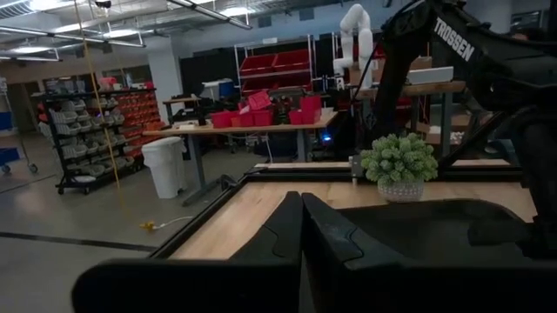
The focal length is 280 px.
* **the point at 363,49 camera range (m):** 2.1
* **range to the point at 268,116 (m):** 2.4
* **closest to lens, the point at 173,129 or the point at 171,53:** point at 173,129
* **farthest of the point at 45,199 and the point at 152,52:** point at 152,52
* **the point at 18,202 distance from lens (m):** 3.3
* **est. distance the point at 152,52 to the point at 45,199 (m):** 2.9
